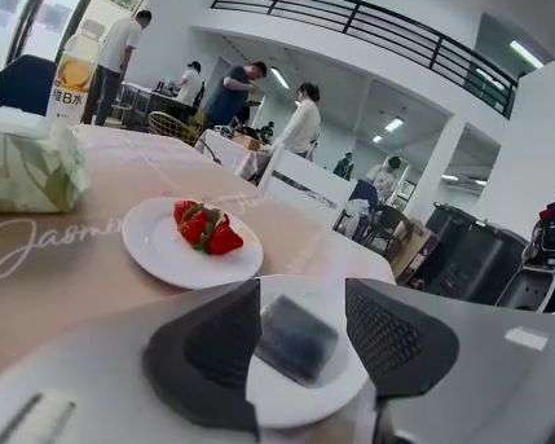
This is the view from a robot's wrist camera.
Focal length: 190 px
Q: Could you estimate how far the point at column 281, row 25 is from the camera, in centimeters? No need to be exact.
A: I'd say 225cm.
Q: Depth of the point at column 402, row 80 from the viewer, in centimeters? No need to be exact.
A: About 197cm from the camera.
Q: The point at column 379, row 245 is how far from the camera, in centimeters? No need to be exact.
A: The camera is 265cm from the point at column 379, row 245.
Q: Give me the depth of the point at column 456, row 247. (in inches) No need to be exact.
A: It's 58in away.
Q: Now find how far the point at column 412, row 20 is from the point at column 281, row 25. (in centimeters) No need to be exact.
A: Roughly 220cm in a straight line.
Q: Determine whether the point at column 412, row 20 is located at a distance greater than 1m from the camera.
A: yes
